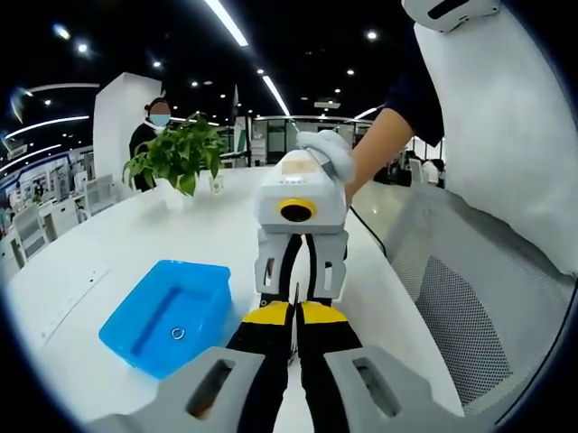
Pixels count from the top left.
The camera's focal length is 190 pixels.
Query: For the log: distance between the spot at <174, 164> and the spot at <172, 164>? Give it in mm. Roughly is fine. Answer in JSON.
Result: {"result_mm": 6}
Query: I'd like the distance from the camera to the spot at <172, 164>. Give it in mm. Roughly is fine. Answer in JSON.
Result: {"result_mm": 498}
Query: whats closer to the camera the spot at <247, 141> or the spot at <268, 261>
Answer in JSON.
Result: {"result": "spot at <268, 261>"}
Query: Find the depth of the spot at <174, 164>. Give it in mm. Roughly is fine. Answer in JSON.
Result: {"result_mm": 503}
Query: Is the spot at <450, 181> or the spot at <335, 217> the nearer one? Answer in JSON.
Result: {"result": "spot at <335, 217>"}
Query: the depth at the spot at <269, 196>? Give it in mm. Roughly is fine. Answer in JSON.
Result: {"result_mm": 131}
